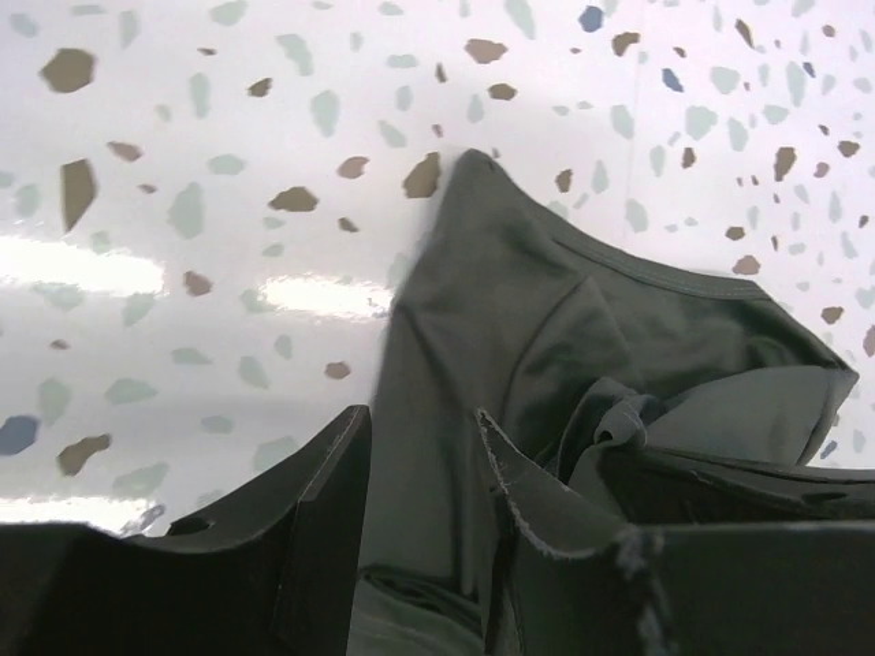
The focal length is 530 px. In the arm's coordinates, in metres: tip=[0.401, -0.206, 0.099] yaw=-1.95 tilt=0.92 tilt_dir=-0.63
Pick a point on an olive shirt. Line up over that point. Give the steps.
Olive shirt: pixel (547, 315)
Going straight down, the gripper lands at: (361, 395)
Error right in the picture ≈ 0.088 m
Error up in the picture ≈ 0.037 m
Picture right, in the arm's axes = (cos(yaw), sin(yaw)) = (cos(-1.95), sin(-1.95)) = (-0.370, -0.929)
Picture up, in the arm's axes = (-sin(yaw), cos(yaw)) = (0.929, -0.370)
Move = error right × picture right + error up × picture up = 0.088 × (-0.370, -0.929) + 0.037 × (0.929, -0.370) = (0.002, -0.095) m
New position = tip + move = (0.401, -0.206) + (0.002, -0.095) = (0.403, -0.301) m
Distance to move = √(0.002² + (-0.095)²) = 0.095 m
Already lined up (within 0.02 m)? 0.095 ≥ 0.02, so no
